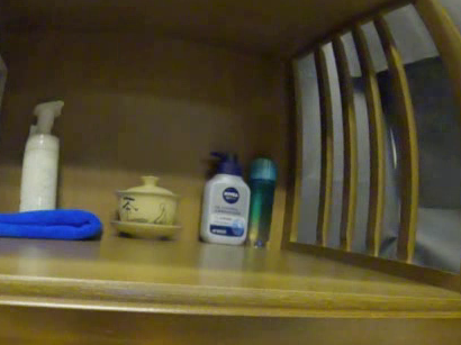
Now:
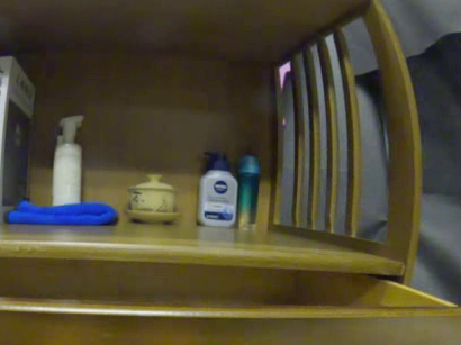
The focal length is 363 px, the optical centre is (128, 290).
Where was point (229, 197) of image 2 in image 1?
[241, 207]
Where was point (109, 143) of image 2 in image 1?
[95, 138]
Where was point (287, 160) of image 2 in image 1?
[310, 165]
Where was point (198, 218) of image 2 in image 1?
[202, 233]
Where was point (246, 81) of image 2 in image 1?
[259, 74]
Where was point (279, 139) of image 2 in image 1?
[299, 142]
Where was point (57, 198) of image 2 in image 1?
[26, 203]
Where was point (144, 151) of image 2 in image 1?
[137, 149]
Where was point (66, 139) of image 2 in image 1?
[41, 130]
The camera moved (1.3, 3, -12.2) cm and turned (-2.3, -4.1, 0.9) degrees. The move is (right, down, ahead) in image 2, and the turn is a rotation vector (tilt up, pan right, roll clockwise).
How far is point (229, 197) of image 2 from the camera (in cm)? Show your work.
Same point in image 1: (241, 207)
Lens distortion: too large to triangulate
Depth by eye ≈ 55.8 cm
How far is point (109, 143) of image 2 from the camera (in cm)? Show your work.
Same point in image 1: (95, 138)
Lens distortion: too large to triangulate
Depth by eye ≈ 56.0 cm
